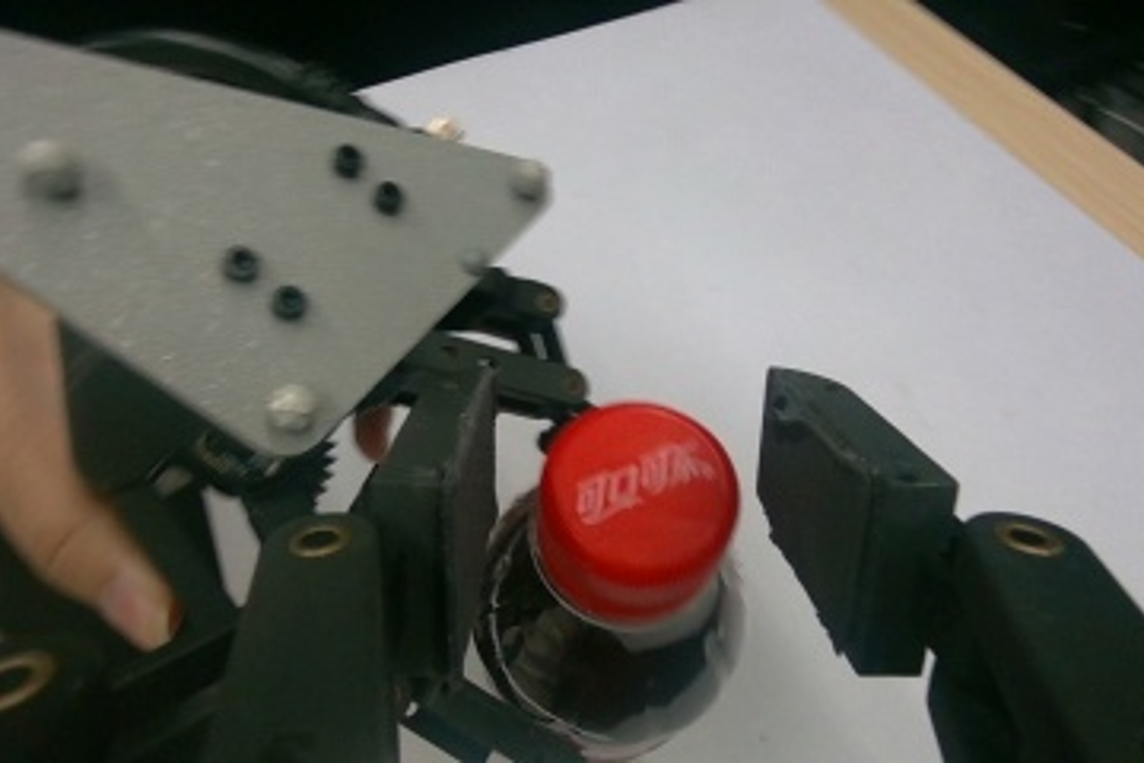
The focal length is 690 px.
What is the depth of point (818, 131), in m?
0.437
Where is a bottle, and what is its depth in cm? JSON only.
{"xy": [621, 659], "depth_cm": 12.8}
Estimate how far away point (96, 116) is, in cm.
6.7
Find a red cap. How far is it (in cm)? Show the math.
Pixel: (637, 519)
Edges: (637, 405), (637, 621)
Size in the image = 621 − 405 = 216 px
True size ≈ 2.8 cm
Depth = focal length × true size / size in the image = 690 × 2.8 / 216 = 8.9 cm
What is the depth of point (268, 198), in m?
0.074
